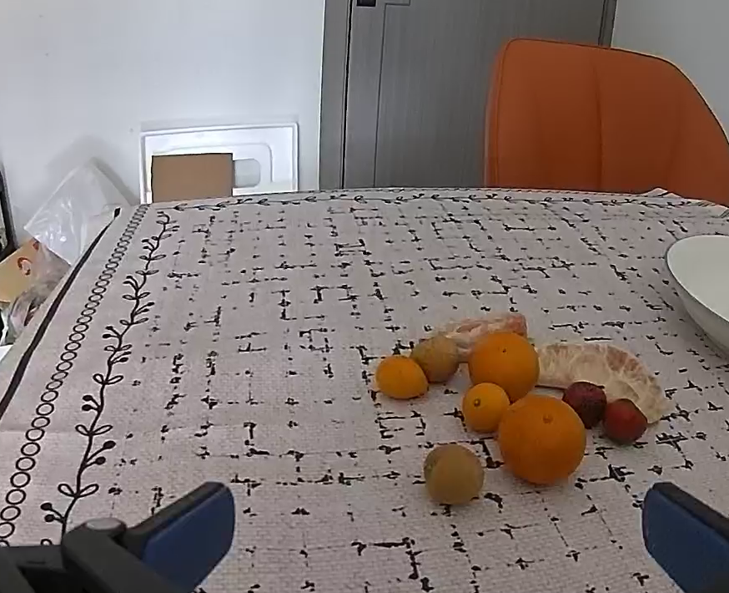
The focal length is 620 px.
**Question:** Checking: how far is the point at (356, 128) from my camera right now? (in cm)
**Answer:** Close to 178.4 cm.

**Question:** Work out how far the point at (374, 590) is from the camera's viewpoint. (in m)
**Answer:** 0.222 m or so.

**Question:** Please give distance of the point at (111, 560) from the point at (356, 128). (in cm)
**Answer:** Roughly 178.5 cm.

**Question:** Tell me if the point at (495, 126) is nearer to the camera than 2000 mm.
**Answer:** Yes.

